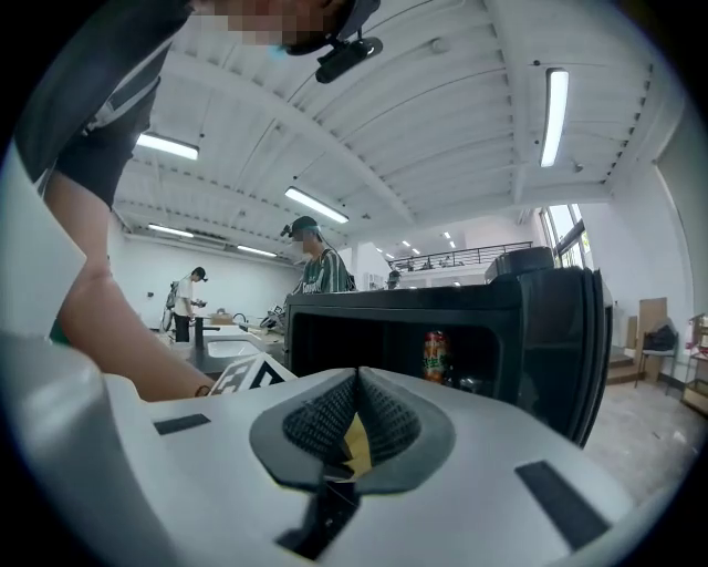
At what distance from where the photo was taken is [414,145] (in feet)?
5.627

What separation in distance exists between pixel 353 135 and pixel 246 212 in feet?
8.309

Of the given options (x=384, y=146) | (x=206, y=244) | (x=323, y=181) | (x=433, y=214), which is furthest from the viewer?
(x=206, y=244)

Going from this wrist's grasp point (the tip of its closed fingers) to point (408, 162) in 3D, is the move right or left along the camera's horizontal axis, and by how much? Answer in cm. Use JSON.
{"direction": "right", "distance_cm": 74.4}

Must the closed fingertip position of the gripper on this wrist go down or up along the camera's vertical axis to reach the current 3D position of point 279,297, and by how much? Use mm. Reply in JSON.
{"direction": "down", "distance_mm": 377}

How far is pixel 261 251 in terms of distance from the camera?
4549 mm

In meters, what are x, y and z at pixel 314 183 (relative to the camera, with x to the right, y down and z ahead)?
(-0.652, -1.581, 2.365)

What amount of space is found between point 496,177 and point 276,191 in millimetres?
3671

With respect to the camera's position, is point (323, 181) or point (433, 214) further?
point (433, 214)

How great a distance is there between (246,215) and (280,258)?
2155 millimetres

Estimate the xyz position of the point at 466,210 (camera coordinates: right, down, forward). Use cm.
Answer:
(214.4, -141.4, 276.1)

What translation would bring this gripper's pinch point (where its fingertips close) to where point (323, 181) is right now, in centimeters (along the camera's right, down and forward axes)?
(-49.8, -164.6, 222.9)

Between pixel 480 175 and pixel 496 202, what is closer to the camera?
pixel 480 175

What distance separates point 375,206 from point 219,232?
147.04 inches

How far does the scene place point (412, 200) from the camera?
9.207 feet

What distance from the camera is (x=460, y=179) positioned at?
86.27 inches

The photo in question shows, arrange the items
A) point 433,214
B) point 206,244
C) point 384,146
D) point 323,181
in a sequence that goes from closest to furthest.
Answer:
point 384,146 → point 323,181 → point 433,214 → point 206,244

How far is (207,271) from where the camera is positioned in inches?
149.28

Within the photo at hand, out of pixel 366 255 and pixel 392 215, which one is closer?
pixel 392 215

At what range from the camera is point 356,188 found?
8.317 feet

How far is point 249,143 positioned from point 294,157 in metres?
0.626

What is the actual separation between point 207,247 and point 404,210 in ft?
17.171

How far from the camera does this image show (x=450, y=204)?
9.224 feet

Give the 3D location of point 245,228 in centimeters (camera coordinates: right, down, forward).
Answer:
(-262.9, -130.0, 342.9)

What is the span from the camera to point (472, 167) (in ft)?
6.251

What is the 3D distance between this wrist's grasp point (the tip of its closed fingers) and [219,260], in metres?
5.616

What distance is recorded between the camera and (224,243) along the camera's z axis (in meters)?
3.860
